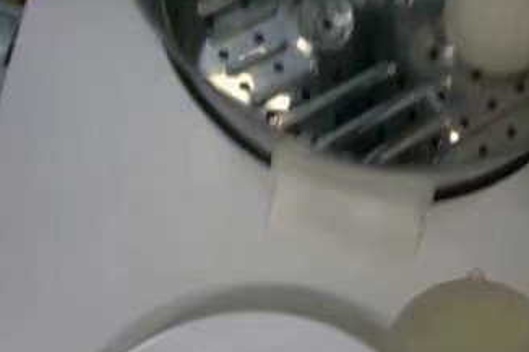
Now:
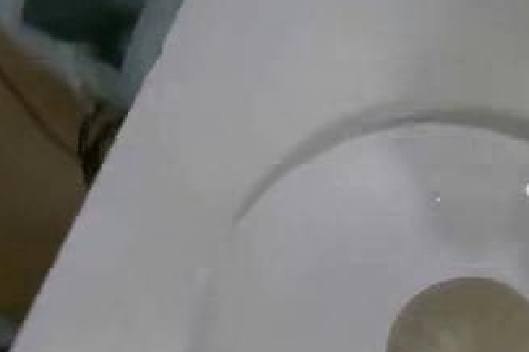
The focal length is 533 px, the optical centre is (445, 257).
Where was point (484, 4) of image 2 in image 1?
[203, 213]
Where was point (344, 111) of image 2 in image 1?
[111, 333]
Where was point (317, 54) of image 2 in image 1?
[74, 297]
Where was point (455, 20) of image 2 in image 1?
[183, 233]
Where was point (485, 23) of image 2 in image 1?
[209, 227]
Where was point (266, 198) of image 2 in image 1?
out of view
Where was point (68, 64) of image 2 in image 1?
out of view
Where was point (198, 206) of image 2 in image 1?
out of view
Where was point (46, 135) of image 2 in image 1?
out of view
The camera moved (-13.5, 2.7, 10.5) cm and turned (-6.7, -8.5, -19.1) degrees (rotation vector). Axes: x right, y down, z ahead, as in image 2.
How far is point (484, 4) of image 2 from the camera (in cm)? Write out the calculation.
Same point in image 1: (203, 213)
Lens distortion: small
Corrected for the turn = (203, 213) rotated by (6.7, 8.5, 19.1) degrees = (324, 92)
Parallax in x = 324 - 484 = -160 px
Pixels from centre = 324 - 445 = -121 px
Depth = (focal length * move right - pixels from centre * move ahead) / parallax = (533 * (-13.5) - (-121) * 10.5) / (-160) = (-7195.5 - (-1270.5)) / (-160) = -5925 / (-160) = 37.0 cm
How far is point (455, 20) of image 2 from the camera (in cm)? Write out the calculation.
Same point in image 1: (183, 233)
Lens distortion: small
Corrected for the turn = (183, 233) rotated by (6.7, 8.5, 19.1) degrees = (301, 105)
Parallax in x = 301 - 455 = -154 px
Pixels from centre = 301 - 445 = -144 px
Depth = (focal length * move right - pixels from centre * move ahead) / parallax = (533 * (-13.5) - (-144) * 10.5) / (-154) = (-7195.5 - (-1512)) / (-154) = -5683.5 / (-154) = 36.9 cm
